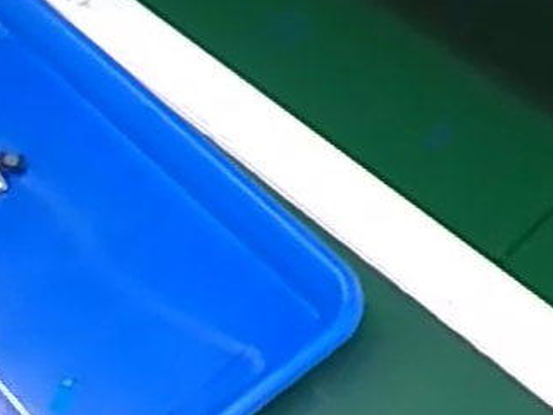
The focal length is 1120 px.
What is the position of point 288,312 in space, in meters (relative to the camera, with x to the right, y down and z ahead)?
(0.006, 0.049, 0.523)

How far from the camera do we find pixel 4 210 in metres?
0.574

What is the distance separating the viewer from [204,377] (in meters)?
0.505

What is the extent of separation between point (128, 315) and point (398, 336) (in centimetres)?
13.0

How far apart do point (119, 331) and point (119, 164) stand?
9.5cm

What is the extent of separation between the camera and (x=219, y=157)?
0.575 m

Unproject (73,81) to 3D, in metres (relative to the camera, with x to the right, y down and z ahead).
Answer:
(-0.109, -0.067, 0.606)

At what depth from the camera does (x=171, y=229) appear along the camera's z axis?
55.2cm

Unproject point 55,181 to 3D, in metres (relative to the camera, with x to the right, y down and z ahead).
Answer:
(-0.115, -0.013, 0.582)

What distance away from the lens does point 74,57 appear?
617mm

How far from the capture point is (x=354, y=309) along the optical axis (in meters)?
0.501

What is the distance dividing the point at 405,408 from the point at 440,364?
26 mm

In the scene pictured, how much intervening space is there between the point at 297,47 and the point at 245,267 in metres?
0.247

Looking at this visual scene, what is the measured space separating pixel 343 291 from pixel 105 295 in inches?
4.69

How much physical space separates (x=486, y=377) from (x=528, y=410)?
0.023m

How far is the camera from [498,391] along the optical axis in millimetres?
495

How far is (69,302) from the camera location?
541 millimetres

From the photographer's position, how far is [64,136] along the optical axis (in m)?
0.589
